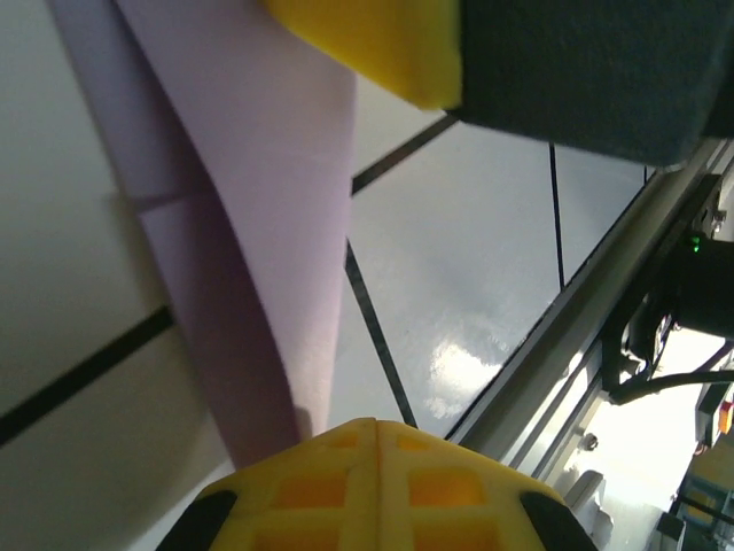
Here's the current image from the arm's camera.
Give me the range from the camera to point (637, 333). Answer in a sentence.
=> The range from the camera to point (637, 333) is 10.7 inches.
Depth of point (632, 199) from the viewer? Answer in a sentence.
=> Seen from the camera, point (632, 199) lies at a depth of 9.5 inches.
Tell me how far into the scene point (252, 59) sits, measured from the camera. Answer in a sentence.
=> Point (252, 59) has a depth from the camera of 3.2 inches.
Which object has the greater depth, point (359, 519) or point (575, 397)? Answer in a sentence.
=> Comparing how far point (359, 519) and point (575, 397) are from the camera, the farther is point (575, 397).
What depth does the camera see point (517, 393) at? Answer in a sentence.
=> The distance from the camera to point (517, 393) is 8.4 inches.
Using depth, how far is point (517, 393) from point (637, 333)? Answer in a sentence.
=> Point (637, 333) lies at a distance from point (517, 393) of about 4.3 inches.
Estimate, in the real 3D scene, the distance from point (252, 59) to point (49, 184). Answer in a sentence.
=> The Euclidean distance from point (252, 59) to point (49, 184) measures 1.6 inches.
